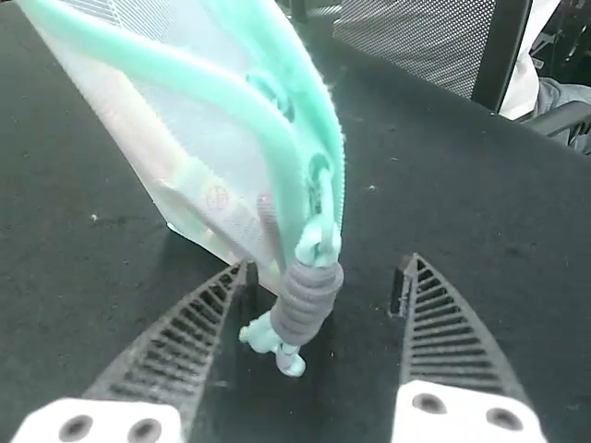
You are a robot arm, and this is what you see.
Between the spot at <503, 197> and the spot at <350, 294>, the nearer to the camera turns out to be the spot at <350, 294>.
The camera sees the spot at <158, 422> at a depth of 7.5 cm.
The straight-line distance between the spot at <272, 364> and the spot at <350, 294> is 6.8 cm.
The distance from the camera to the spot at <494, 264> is 29.6 cm.
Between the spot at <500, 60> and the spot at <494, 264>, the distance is 34.8 cm.
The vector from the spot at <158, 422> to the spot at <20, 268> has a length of 24.2 cm.
